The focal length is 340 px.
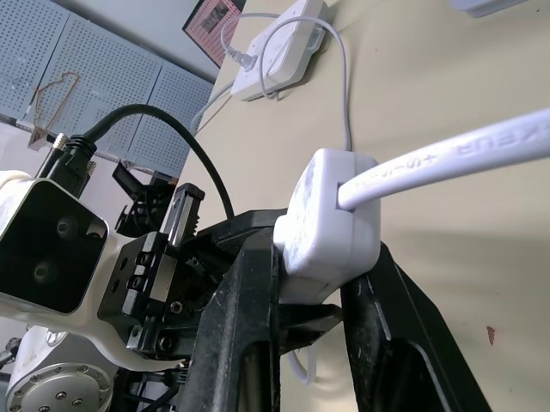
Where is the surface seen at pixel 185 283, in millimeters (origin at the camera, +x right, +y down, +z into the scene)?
(-38, 34, 149)

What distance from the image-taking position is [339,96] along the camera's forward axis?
30.6 centimetres

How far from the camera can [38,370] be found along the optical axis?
0.632ft

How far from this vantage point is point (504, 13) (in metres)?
0.19

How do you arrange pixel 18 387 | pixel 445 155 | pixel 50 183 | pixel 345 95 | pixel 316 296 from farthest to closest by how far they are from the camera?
pixel 345 95
pixel 18 387
pixel 50 183
pixel 316 296
pixel 445 155

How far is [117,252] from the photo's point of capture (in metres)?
0.15

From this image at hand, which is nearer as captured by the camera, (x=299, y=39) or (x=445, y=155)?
(x=445, y=155)

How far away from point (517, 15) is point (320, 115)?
0.536 feet

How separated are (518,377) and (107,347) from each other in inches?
6.81

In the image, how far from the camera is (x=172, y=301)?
0.14 metres

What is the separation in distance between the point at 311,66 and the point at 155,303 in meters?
0.32

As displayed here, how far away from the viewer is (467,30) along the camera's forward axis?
21.0 centimetres

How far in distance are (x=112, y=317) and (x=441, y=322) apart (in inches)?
4.97

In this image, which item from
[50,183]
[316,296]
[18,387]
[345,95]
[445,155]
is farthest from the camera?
[345,95]

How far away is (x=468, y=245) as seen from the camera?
0.540 feet

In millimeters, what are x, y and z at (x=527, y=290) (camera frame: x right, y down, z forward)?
(106, 35, 139)

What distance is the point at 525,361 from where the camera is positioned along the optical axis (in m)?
0.13

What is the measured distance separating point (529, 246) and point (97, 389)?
0.26 m

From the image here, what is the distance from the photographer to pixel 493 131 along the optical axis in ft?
0.17

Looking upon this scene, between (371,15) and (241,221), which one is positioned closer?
(241,221)

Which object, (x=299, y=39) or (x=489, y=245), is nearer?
(x=489, y=245)

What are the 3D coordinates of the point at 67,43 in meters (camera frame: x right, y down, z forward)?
(-0.744, -0.598, 1.220)

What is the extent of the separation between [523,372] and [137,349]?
0.505 ft
